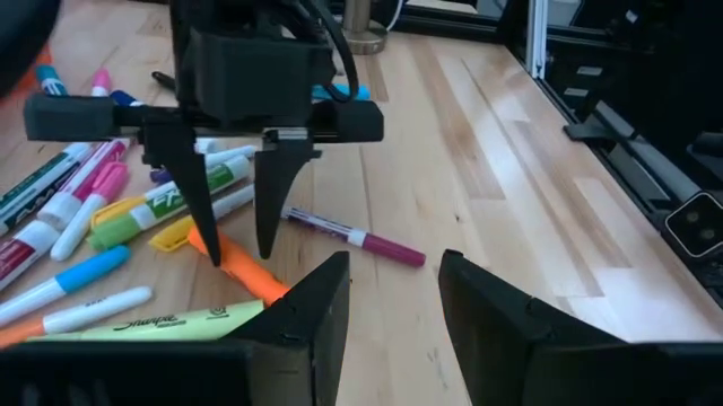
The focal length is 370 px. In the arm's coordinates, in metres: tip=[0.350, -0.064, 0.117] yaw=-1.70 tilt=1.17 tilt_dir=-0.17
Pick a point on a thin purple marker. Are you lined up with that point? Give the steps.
Thin purple marker: at (355, 236)
Where the gripper would land if lowered straight down: below the picture
Error right in the picture ≈ -0.005 m
Error up in the picture ≈ 0.114 m
Picture right, in the arm's axes = (cos(yaw), sin(yaw)) = (cos(-1.70), sin(-1.70)) = (-0.129, -0.992)
Picture up, in the arm's axes = (-sin(yaw), cos(yaw)) = (0.992, -0.129)
Move = error right * picture right + error up * picture up = -0.005 * (-0.129, -0.992) + 0.114 * (0.992, -0.129) = (0.114, -0.010) m
Goal = tip + move = (0.350, -0.064) + (0.114, -0.010) = (0.464, -0.074) m
Distance to move = sqrt(0.114^2 + (-0.010)^2) = 0.114 m
Lined up (within 0.02 m)? 0.114 >= 0.02, so no
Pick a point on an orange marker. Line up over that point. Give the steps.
Orange marker: at (240, 265)
Where the gripper would land if lowered straight down: below the picture
Error right in the picture ≈ -0.077 m
Error up in the picture ≈ 0.076 m
Picture right, in the arm's axes = (cos(yaw), sin(yaw)) = (cos(-1.70), sin(-1.70)) = (-0.129, -0.992)
Picture up, in the arm's axes = (-sin(yaw), cos(yaw)) = (0.992, -0.129)
Move = error right * picture right + error up * picture up = -0.077 * (-0.129, -0.992) + 0.076 * (0.992, -0.129) = (0.085, 0.067) m
Goal = tip + move = (0.350, -0.064) + (0.085, 0.067) = (0.435, 0.003) m
Distance to move = sqrt(0.085^2 + 0.067^2) = 0.108 m
Lined up before the move (within 0.02 m)? 0.108 >= 0.02, so no
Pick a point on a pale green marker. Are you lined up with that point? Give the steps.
Pale green marker: at (116, 230)
Where the gripper would land if lowered straight down: below the picture
Error right in the picture ≈ -0.160 m
Error up in the picture ≈ 0.094 m
Picture right, in the arm's axes = (cos(yaw), sin(yaw)) = (cos(-1.70), sin(-1.70)) = (-0.129, -0.992)
Picture up, in the arm's axes = (-sin(yaw), cos(yaw)) = (0.992, -0.129)
Move = error right * picture right + error up * picture up = -0.160 * (-0.129, -0.992) + 0.094 * (0.992, -0.129) = (0.114, 0.147) m
Goal = tip + move = (0.350, -0.064) + (0.114, 0.147) = (0.464, 0.083) m
Distance to move = sqrt(0.114^2 + 0.147^2) = 0.186 m
Lined up (within 0.02 m)? 0.186 >= 0.02, so no
